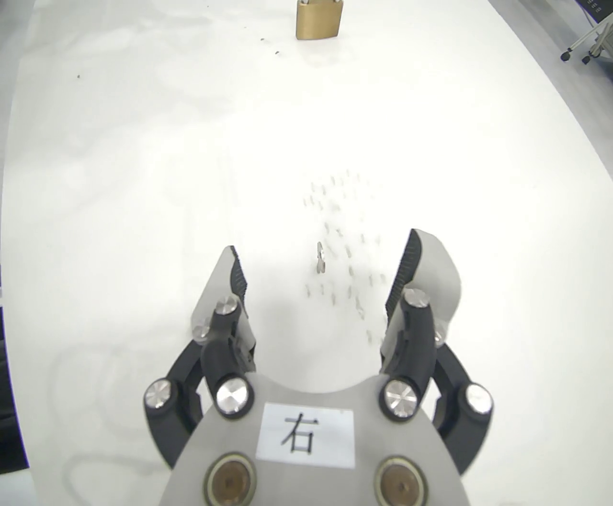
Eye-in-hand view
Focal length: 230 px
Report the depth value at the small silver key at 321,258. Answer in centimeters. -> Approximately 16.6 centimeters.
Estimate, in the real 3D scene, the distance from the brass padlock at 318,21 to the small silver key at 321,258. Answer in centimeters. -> Approximately 23.2 centimeters.
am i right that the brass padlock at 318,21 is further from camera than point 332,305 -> Yep.
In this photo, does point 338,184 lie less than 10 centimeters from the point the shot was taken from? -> Nope.
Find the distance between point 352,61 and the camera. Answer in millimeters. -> Approximately 223 millimeters.
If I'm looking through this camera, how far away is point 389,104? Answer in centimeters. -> Approximately 21.2 centimeters.
